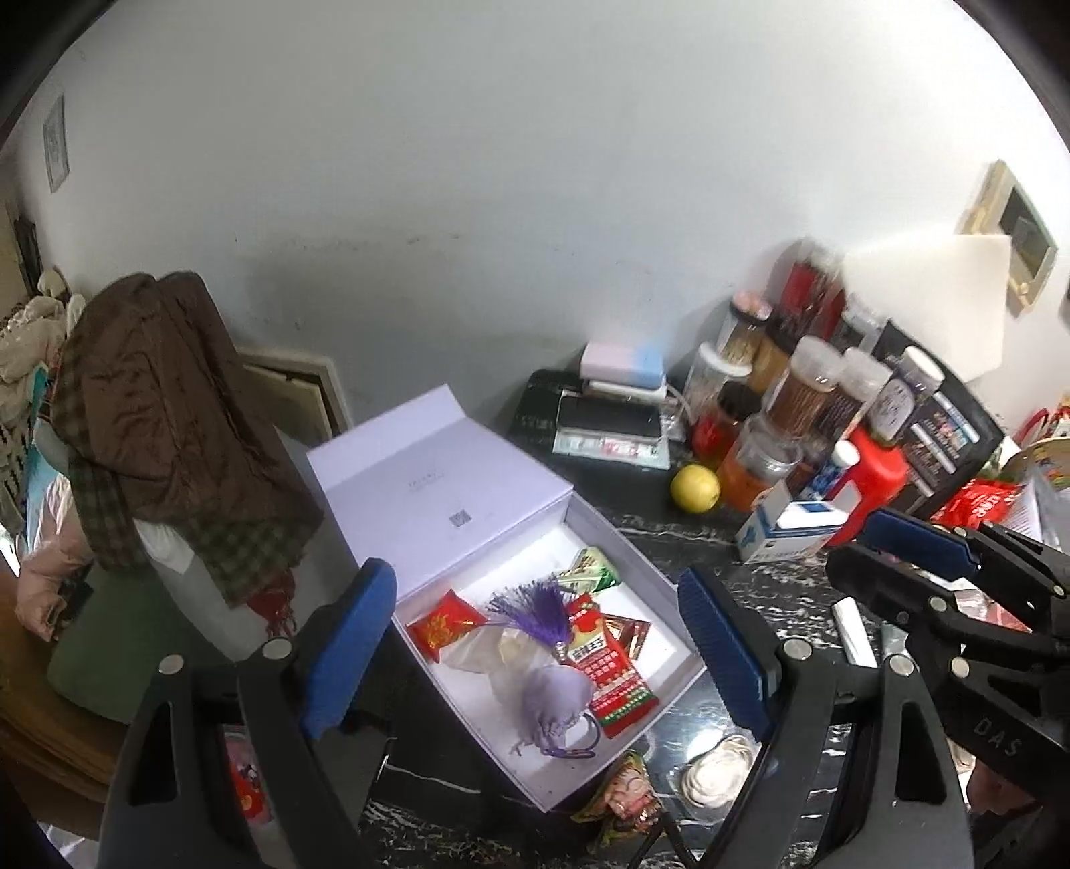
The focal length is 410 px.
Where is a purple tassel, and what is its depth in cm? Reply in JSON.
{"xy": [535, 609], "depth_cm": 35.7}
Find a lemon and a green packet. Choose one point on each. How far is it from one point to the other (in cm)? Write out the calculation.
Lemon: pixel (695, 488), depth ≈ 44.8 cm
Green packet: pixel (588, 569), depth ≈ 39.6 cm
Offset in the image plane ≈ 15.1 cm
Depth offset = 44.8 - 39.6 = 5.2 cm
Total distance = sqrt(offset in the image plane^2 + depth offset^2) = sqrt(15.1^2 + 5.2^2) = 16.0 cm
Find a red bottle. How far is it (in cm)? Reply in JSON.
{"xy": [875, 475], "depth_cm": 34.8}
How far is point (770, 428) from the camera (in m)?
0.411
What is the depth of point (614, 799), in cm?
23.3
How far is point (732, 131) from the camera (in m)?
0.324
